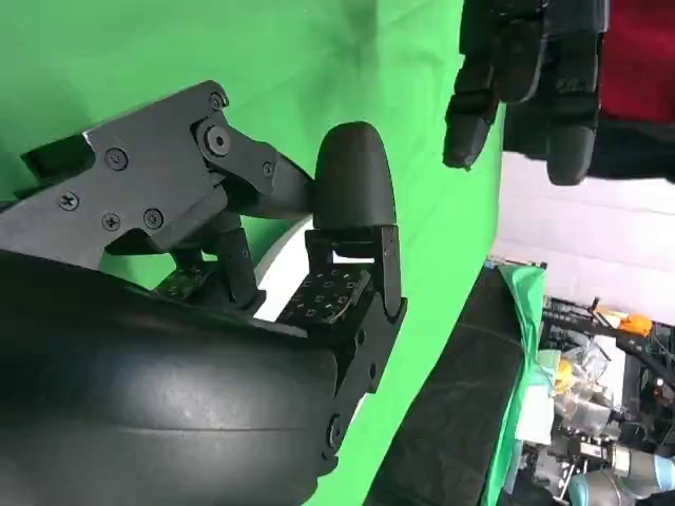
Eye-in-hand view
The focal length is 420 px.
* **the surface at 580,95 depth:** 232 millimetres
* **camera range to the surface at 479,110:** 247 millimetres
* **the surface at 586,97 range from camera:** 232 millimetres
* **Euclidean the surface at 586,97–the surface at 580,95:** 4 millimetres
